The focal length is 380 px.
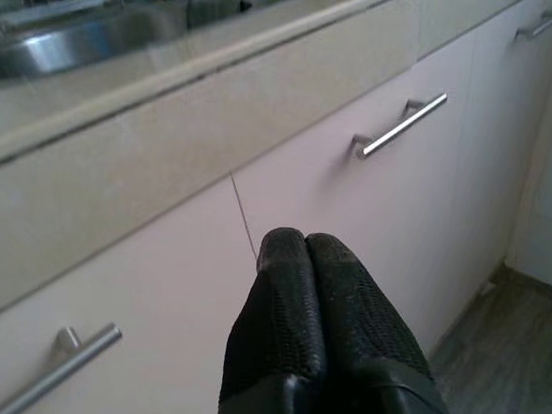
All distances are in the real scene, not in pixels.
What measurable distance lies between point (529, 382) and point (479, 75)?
0.721m

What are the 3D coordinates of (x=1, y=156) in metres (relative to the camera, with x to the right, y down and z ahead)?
(-0.130, -0.024, 0.181)

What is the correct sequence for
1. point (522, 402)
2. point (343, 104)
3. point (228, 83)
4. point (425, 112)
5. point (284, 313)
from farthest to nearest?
point (522, 402)
point (425, 112)
point (343, 104)
point (228, 83)
point (284, 313)

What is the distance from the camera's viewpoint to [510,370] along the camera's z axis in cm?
88.7

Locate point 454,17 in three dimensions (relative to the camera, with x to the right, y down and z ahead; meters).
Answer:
(0.216, -0.230, 0.458)

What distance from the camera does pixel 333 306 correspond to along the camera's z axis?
65mm

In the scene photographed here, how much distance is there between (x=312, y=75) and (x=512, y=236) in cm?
98.8

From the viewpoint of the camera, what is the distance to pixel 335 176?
1.351 ft

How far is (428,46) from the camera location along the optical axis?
44.5 centimetres

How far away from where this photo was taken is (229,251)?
33.2cm

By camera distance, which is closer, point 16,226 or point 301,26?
point 16,226

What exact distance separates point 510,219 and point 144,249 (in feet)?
3.298

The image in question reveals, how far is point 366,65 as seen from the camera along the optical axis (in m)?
0.369

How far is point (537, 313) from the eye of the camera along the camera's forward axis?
3.198 ft

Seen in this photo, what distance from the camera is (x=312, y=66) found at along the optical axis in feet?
1.028

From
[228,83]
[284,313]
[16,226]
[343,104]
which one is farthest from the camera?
[343,104]

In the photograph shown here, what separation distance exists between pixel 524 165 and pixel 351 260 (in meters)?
1.013

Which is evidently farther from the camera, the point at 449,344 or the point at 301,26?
the point at 449,344

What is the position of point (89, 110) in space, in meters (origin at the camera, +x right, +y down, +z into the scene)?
(-0.098, -0.051, 0.202)

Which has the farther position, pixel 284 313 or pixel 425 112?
pixel 425 112

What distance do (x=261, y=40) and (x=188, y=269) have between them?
18.0cm

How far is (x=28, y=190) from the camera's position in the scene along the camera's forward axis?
19.3 centimetres

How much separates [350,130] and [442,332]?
0.757m
